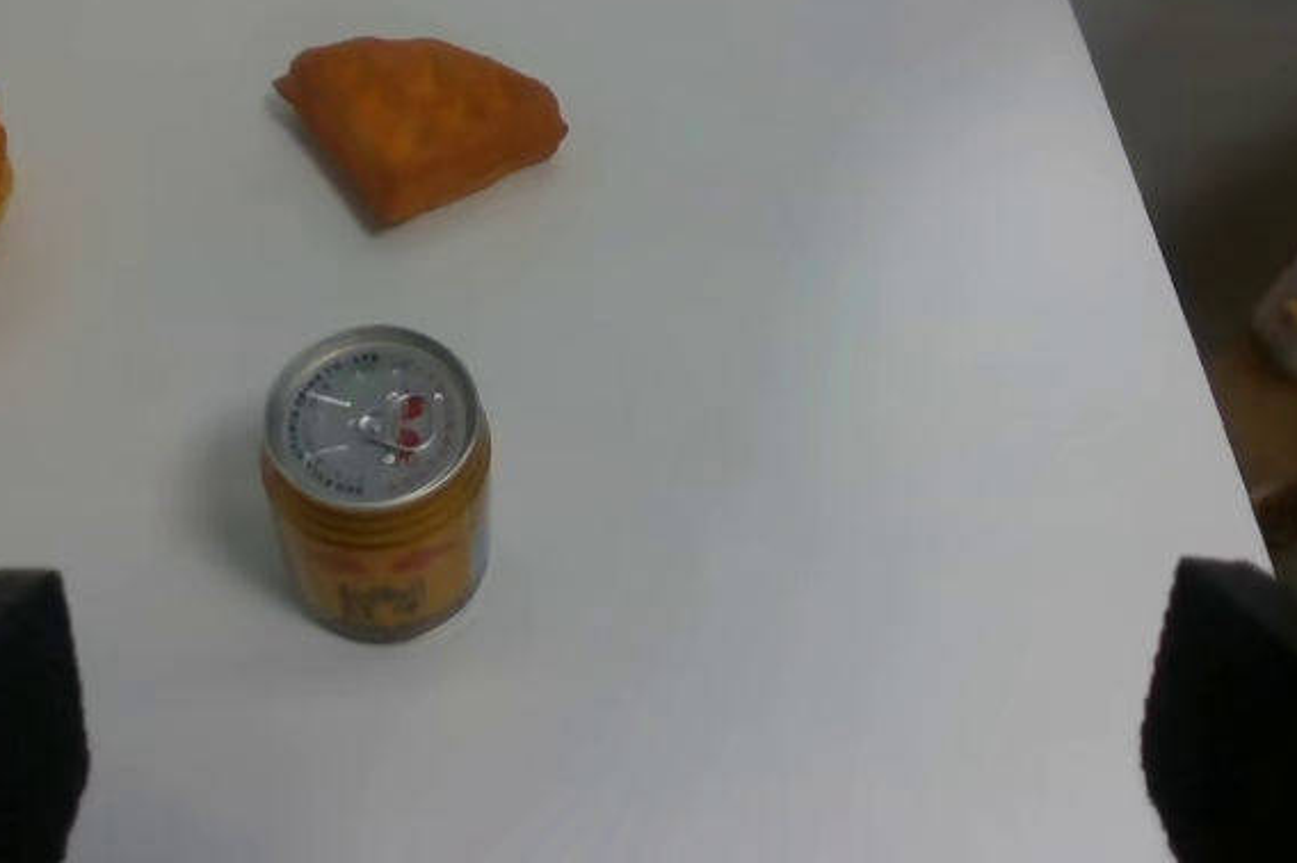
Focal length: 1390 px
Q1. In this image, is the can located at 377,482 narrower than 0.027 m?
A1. no

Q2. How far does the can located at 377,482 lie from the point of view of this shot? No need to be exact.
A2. 0.37 m

